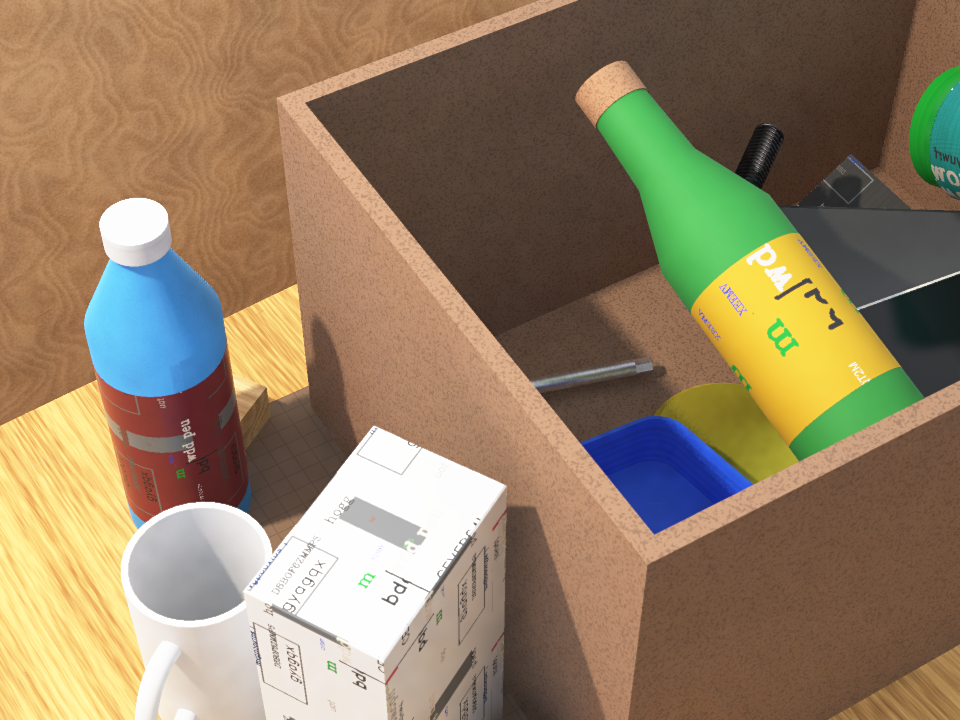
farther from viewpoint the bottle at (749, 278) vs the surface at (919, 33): The surface at (919, 33)
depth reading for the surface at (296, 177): 0.829 m
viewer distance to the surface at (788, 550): 0.693 m
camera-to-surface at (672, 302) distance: 1.021 m
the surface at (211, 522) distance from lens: 0.809 m
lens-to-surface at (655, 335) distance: 1.004 m
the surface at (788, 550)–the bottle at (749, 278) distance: 0.132 m
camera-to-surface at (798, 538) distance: 0.691 m
